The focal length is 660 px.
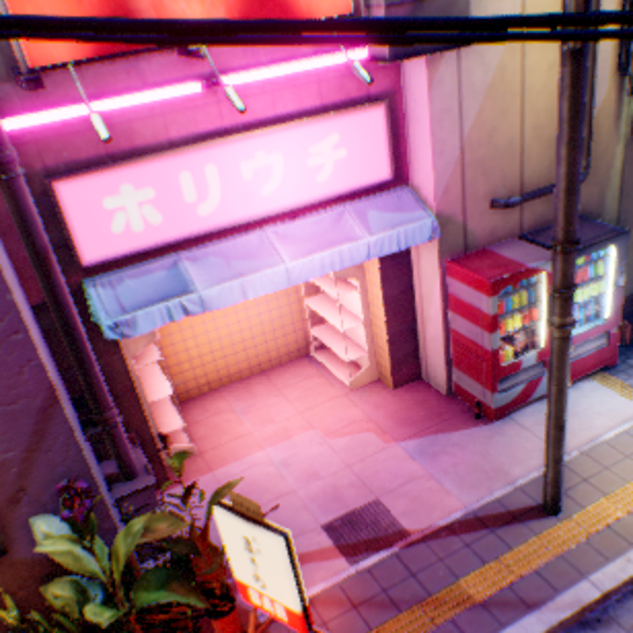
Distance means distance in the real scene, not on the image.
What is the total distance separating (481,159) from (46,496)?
19.9 ft

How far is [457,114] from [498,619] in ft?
18.2

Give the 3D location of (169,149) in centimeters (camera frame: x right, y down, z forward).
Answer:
(-146, -166, 709)

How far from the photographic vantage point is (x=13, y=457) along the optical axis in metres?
4.98

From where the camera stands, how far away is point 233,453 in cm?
894

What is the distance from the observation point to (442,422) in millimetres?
8782

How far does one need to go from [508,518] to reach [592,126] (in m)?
5.30

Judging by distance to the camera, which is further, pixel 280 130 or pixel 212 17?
pixel 280 130

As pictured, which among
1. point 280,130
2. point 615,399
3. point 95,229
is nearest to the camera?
point 95,229

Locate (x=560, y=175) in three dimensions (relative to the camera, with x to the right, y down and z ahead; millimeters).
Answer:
(1998, -1117, 5336)

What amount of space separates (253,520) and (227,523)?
331 mm

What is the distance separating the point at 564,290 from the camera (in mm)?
5731

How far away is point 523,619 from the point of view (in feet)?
19.2

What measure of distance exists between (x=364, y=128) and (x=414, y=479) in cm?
420

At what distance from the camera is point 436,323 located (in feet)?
29.3

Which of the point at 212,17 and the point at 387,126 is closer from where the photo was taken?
the point at 212,17

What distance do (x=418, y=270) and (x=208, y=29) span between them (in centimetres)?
715

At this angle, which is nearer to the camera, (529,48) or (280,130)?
(280,130)

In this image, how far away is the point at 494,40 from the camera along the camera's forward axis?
2617 mm

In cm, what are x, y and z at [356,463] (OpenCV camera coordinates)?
(54, 193, 831)

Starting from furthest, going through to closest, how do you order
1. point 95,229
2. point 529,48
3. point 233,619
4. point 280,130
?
point 529,48
point 280,130
point 95,229
point 233,619

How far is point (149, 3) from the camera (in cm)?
587

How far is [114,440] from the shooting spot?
690cm
